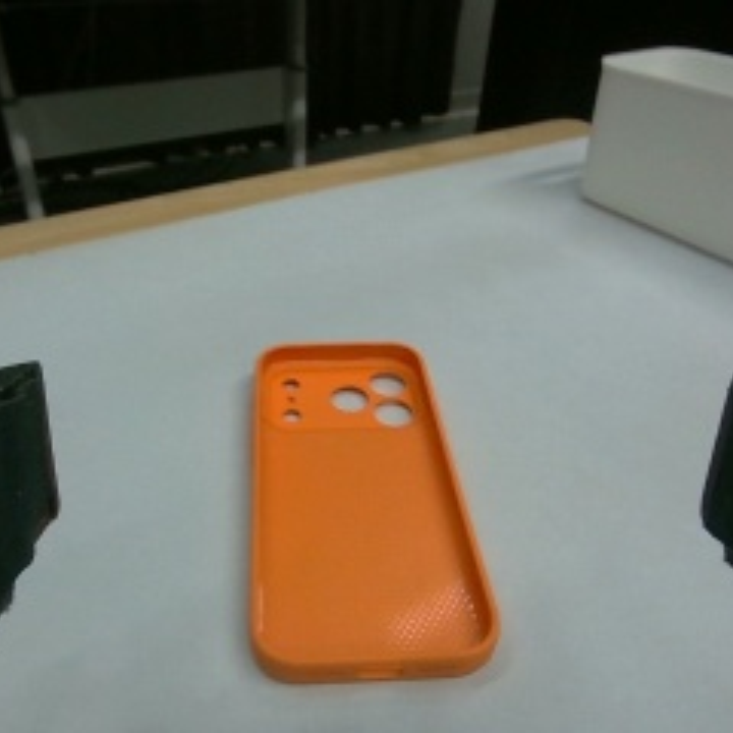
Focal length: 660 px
Operator: Would the orange case @ 374,609 make it through a 40 millimeters-wide passage?
Robot: no
Operator: Camera distance of the orange case @ 374,609? Roughly is fine.
Robot: 206 millimeters
